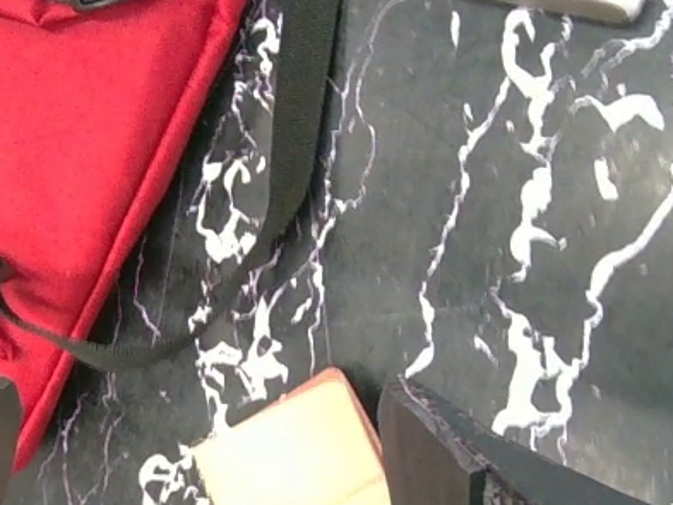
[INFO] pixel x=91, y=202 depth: 11 in
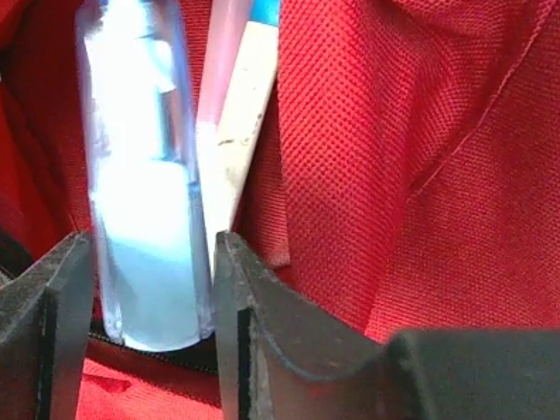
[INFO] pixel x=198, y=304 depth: 6 in
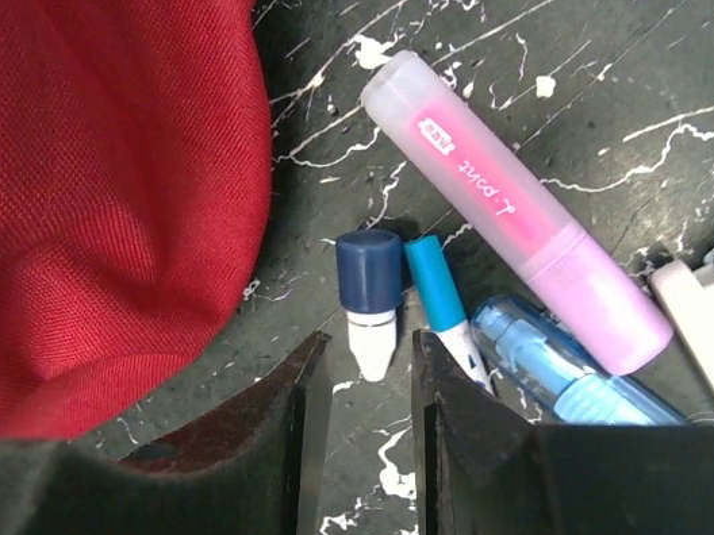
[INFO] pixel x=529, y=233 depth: 7 in
